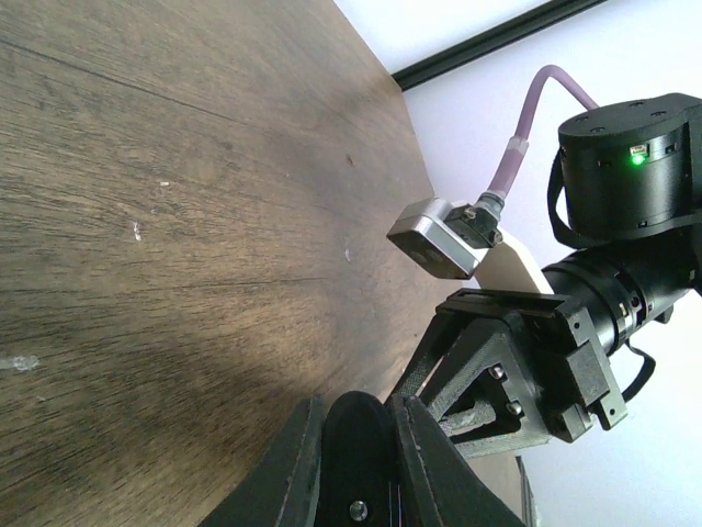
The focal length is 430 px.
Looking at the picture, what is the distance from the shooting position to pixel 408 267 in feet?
1.397

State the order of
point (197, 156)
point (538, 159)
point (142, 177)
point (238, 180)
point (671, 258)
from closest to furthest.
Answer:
1. point (142, 177)
2. point (197, 156)
3. point (238, 180)
4. point (671, 258)
5. point (538, 159)

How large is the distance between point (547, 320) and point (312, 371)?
111mm

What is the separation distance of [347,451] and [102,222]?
0.305 feet

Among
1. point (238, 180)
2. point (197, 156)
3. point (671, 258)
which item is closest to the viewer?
point (197, 156)

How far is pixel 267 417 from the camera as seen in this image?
156 millimetres

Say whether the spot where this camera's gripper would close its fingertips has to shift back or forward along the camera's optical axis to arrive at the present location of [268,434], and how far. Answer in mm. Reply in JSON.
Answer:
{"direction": "forward", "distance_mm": 59}

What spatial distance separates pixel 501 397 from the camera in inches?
8.11

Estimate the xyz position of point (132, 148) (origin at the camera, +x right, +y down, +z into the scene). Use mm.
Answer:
(-70, -37, 134)

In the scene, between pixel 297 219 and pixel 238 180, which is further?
pixel 297 219

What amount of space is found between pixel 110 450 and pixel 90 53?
11.5 centimetres

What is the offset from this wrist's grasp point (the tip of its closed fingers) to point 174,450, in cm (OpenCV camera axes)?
(-5.0, 1.5, 2.1)

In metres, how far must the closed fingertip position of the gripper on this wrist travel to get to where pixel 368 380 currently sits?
0.159

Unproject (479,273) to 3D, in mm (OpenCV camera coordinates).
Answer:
(68, 4, 237)

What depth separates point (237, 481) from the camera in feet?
0.438

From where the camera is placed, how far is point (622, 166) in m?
0.208

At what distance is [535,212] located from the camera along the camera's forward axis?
0.740 m

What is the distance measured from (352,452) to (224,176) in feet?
0.453

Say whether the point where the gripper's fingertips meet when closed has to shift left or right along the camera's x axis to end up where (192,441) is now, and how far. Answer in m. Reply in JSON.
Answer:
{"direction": "left", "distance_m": 0.047}

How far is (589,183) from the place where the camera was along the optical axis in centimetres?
22.2

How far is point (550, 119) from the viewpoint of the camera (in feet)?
2.382

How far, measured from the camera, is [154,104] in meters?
0.149

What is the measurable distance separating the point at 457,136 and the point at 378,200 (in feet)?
1.468

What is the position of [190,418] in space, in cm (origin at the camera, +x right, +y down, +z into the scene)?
(-4.8, 4.4, 12.4)

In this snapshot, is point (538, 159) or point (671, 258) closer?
point (671, 258)

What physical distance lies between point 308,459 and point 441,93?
815mm

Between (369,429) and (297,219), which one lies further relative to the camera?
(297,219)
